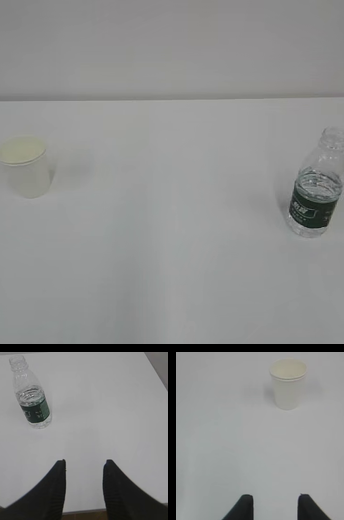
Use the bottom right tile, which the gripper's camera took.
gripper pushed 500mm where it points... still short of the cup located at (x=288, y=383)? (yes/no)
No
is the gripper right of the cup located at (x=288, y=383)
(yes/no)
No
The cup located at (x=288, y=383) - up or down from the gripper's centerline in the wrist image?
In this camera frame, the fingers aim at the cup located at (x=288, y=383) once they move up.
